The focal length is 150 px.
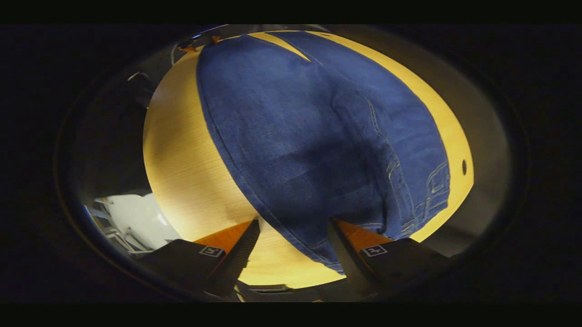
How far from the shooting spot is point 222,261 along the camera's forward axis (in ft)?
0.213

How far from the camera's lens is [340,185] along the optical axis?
5.89 inches

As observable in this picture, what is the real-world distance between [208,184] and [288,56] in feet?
0.689

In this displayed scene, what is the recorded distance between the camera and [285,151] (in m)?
0.146

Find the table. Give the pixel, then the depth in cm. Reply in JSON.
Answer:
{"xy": [181, 150], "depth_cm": 13.8}

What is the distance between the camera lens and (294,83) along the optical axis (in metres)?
0.144

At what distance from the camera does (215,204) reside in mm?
144

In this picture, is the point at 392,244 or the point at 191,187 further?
the point at 191,187

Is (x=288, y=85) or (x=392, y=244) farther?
(x=288, y=85)

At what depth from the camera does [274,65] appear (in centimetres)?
14.1

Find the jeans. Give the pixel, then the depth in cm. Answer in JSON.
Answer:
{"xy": [318, 136], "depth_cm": 14.8}

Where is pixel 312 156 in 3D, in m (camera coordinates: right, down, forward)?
(0.021, -0.012, 0.148)

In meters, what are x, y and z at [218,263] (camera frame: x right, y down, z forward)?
(-0.044, 0.066, 0.061)

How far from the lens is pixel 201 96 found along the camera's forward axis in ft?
0.445

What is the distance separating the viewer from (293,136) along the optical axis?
0.146 m

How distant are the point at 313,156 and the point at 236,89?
0.126 meters

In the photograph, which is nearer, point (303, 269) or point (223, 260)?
point (223, 260)

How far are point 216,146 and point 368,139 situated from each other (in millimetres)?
170

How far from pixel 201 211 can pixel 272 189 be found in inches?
3.76
